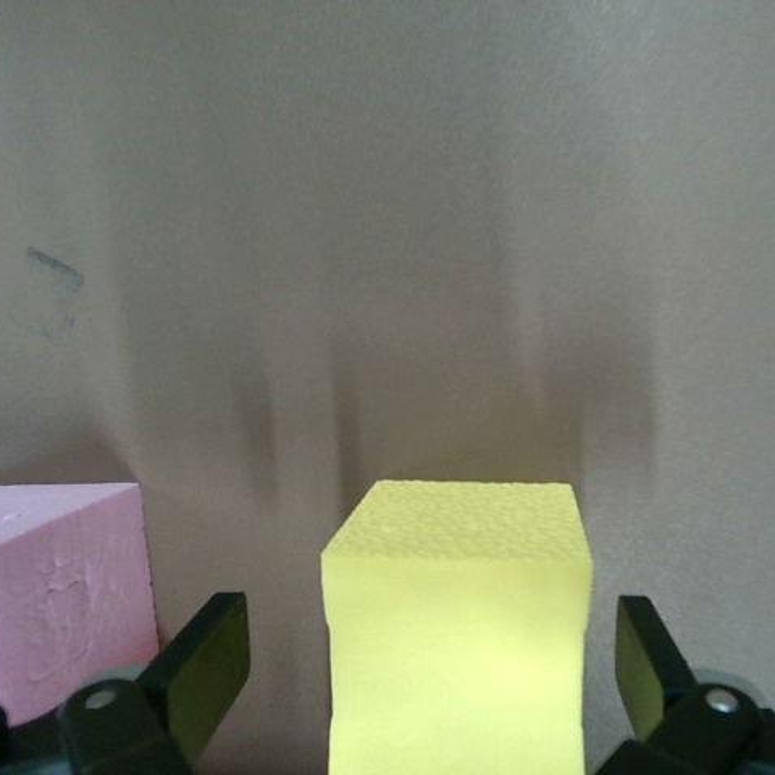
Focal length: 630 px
<question>To grab the pink block near [52, 604] from the side while staying clear of the yellow block near [457, 582], approach from its right or left side, camera's view?</question>
<answer>left</answer>
<question>The pink block near [52, 604] would fall on which page of a book spread, right or left, if the image is printed mirrored?</question>
<answer>right</answer>
